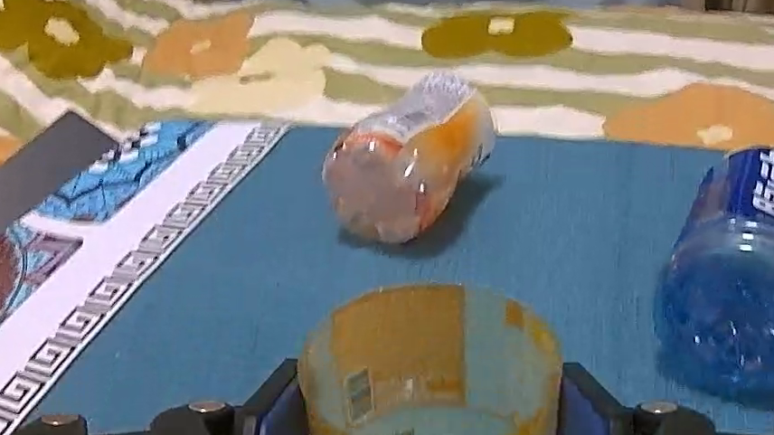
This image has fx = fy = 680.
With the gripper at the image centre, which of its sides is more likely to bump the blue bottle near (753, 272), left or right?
right
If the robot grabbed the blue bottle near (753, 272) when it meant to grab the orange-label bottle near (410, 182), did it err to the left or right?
right
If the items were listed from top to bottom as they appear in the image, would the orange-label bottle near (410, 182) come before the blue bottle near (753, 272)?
yes
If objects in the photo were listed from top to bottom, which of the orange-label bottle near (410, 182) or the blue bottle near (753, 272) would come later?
the blue bottle
